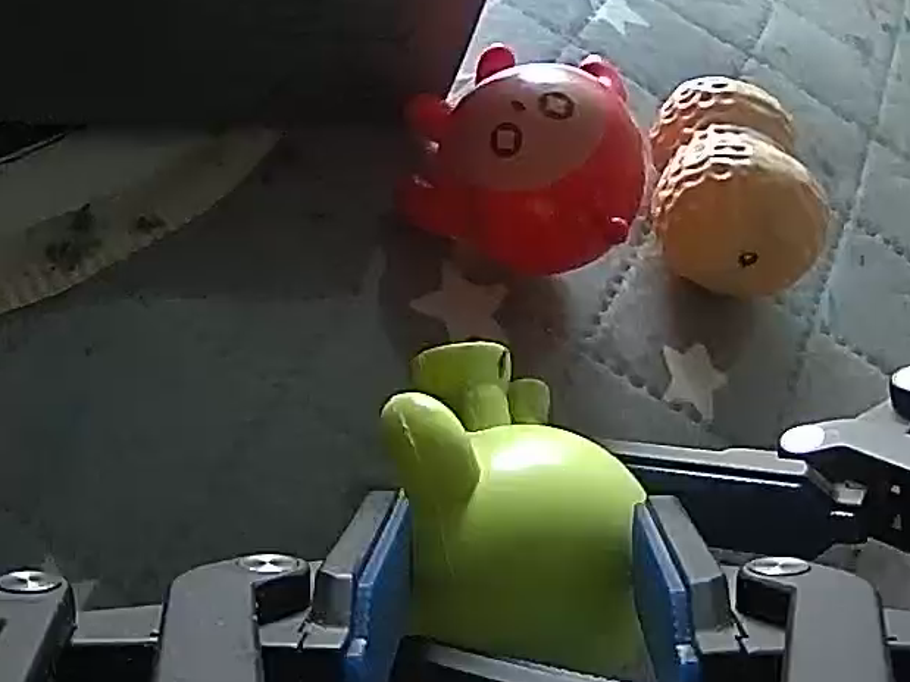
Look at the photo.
Q1. If someone pokes the left side of the green toy at (524, 556) from the camera's perspective, does it slide farther or closer with respect to the tan toy at (737, 188)?
(A) closer (B) farther
A1. (A) closer

Q2. If a box is put right beside the tan toy at (737, 188) on its left-hand side in the picture, is it horizontally closer to the green toy at (524, 556) than the tan toy at (737, 188) is?
(A) no (B) yes
A2. (B) yes

Q3. If a function returns true when its first argument is nearer the camera, does `check(the green toy at (524, 556), the red toy at (538, 174))` return true?
(A) yes (B) no
A3. (A) yes

Q4. If depth is the z coordinate along the optical axis, pointing away from the lens, is the depth of the green toy at (524, 556) lower than that of the tan toy at (737, 188)?
(A) yes (B) no
A4. (A) yes

